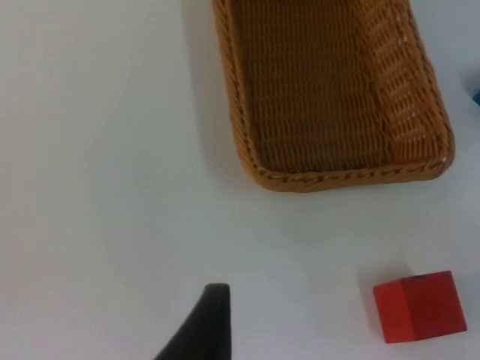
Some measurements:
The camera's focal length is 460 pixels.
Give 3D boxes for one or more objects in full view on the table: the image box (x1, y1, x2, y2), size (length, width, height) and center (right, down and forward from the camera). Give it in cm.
red cube: [374, 272, 467, 344], [4.9, 4.8, 5.0], [14.8, 10.9, 38.9] cm

